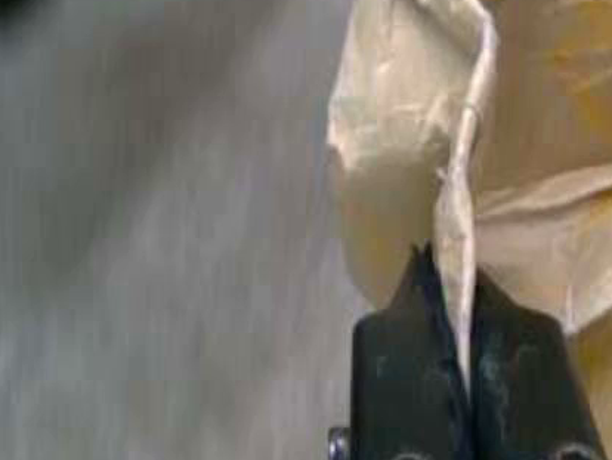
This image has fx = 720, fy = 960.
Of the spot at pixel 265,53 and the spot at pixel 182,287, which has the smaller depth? spot at pixel 182,287
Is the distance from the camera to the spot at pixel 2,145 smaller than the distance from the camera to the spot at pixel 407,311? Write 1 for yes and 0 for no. 0
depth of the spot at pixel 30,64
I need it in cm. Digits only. 50.9
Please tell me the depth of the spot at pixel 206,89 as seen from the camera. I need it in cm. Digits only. 46.4
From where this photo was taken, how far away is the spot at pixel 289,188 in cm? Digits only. 40.5
